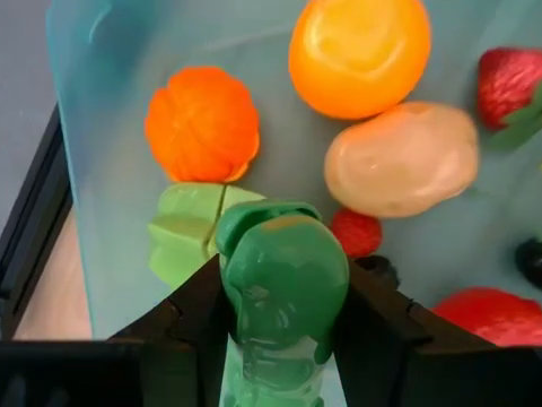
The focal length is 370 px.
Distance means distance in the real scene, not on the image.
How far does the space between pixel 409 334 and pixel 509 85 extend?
0.12 metres

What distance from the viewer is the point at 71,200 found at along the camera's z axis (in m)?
0.20

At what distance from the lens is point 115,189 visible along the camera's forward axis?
0.636 ft

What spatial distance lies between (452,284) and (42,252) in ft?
0.71

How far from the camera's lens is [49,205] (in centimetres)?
19.3

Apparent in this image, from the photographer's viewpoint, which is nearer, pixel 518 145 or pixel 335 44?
pixel 335 44

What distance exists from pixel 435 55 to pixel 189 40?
0.12 metres

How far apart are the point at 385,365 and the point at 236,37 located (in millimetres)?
163

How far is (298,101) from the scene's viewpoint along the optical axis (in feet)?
0.58

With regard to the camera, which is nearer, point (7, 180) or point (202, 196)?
point (202, 196)

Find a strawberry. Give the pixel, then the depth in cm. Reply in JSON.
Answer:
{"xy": [519, 84], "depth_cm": 13.8}

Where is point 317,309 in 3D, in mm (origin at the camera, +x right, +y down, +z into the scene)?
(10, 22, 78)

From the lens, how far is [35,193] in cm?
19.1

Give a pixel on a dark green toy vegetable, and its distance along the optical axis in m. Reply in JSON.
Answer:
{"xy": [282, 266], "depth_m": 0.074}

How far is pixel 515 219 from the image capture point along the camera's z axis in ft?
0.53

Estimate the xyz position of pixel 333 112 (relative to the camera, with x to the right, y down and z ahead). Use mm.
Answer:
(24, -35, 143)

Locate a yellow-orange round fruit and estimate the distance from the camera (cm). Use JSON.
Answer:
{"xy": [358, 51], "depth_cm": 12.8}

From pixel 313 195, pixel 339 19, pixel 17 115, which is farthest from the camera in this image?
pixel 17 115

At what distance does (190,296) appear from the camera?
74 mm

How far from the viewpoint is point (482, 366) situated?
0.145 ft
